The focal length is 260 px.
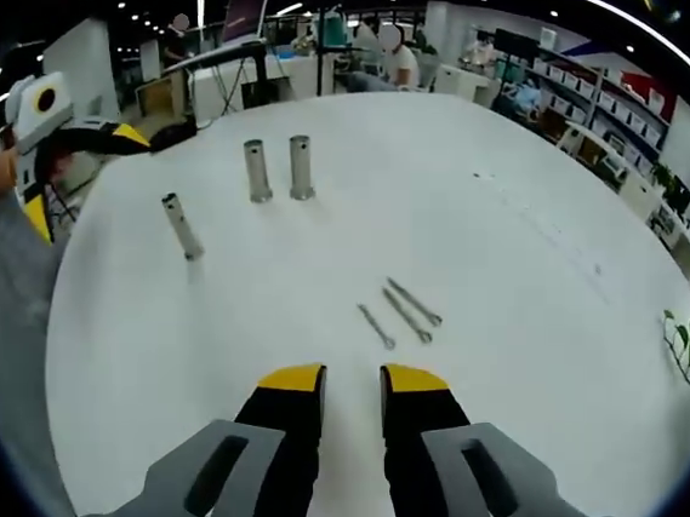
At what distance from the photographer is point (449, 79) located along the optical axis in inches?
94.79

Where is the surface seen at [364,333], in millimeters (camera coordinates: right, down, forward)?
(13, 50, 164)

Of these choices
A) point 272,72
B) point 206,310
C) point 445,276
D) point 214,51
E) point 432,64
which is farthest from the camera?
point 432,64

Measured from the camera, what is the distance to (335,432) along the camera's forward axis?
120 millimetres

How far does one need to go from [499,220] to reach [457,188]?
0.069 metres

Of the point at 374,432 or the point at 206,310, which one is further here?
the point at 206,310

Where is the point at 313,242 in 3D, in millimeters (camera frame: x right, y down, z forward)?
(-27, -13, 219)

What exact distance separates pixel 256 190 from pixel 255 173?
0.020 metres

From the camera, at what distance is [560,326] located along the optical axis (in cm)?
16.4

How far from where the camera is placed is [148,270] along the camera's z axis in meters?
0.187

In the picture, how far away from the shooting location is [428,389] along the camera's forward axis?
0.277 feet

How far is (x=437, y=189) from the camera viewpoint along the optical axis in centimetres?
28.7

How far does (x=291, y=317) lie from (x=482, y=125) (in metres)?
0.662

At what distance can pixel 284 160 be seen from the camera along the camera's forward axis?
1.053ft

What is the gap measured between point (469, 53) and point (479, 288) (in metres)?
4.946

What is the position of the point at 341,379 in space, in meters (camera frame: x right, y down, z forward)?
(-0.002, 0.073, 0.143)

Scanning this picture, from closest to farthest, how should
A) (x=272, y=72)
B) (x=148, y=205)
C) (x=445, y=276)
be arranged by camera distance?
1. (x=445, y=276)
2. (x=148, y=205)
3. (x=272, y=72)

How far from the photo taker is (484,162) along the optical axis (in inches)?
14.24

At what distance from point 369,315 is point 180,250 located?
0.179 m

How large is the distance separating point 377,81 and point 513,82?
2.524m

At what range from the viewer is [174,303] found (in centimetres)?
16.8

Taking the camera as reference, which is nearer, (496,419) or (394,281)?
(496,419)

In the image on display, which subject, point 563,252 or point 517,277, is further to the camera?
point 563,252
